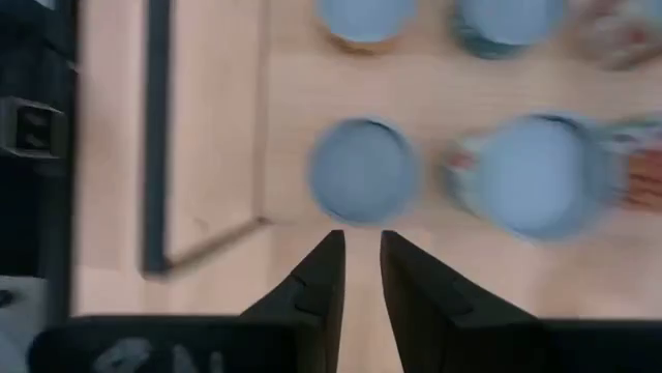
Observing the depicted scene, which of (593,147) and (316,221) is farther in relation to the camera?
(316,221)

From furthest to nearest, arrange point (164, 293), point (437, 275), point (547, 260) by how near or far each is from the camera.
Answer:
point (164, 293), point (547, 260), point (437, 275)

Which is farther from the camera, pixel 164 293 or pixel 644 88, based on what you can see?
pixel 164 293

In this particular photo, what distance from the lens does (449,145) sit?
0.798ft

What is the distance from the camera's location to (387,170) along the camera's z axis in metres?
0.195

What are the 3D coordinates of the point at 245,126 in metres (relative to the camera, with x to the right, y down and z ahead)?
(-0.076, -0.055, 0.300)

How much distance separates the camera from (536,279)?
286 millimetres

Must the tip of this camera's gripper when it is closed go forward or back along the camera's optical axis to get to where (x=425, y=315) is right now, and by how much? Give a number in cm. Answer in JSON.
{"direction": "back", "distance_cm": 4.5}

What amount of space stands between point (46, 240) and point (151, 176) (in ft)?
0.947

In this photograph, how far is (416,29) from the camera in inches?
9.47

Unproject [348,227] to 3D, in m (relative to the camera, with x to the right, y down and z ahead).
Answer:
(0.015, 0.035, 0.298)

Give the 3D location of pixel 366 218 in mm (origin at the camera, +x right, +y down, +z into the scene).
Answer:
(21, 17, 195)

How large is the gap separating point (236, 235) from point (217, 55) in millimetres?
162

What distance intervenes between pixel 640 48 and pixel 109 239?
0.439 metres

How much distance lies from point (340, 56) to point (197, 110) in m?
0.142

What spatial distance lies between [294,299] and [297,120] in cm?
20.3

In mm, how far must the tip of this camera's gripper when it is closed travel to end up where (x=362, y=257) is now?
194

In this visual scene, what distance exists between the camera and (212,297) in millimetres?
309

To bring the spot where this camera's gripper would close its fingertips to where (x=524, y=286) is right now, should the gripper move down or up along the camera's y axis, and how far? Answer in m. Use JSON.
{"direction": "down", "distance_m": 0.066}

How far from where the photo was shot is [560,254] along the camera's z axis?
28.4cm

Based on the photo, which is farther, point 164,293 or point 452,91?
point 164,293

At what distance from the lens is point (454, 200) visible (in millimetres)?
245

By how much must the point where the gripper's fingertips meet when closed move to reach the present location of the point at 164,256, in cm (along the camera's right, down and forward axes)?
(-7.2, 0.7, 1.5)

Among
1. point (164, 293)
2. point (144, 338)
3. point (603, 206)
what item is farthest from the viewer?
point (164, 293)

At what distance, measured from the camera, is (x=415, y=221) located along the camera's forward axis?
0.813 feet

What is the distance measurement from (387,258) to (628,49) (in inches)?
9.61

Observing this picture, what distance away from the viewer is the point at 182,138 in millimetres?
305
